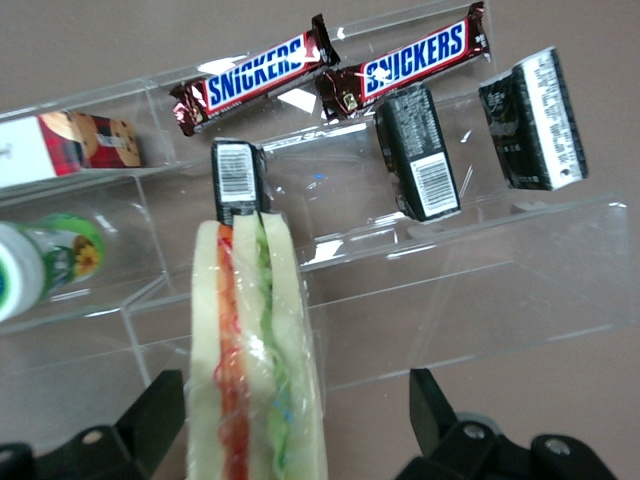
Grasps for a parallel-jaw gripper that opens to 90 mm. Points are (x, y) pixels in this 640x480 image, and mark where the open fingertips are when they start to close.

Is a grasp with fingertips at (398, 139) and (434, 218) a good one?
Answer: No

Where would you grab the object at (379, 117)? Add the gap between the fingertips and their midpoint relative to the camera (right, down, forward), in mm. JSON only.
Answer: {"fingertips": [[370, 172], [450, 145]], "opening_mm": 53, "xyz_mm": [54, -52, 243]}

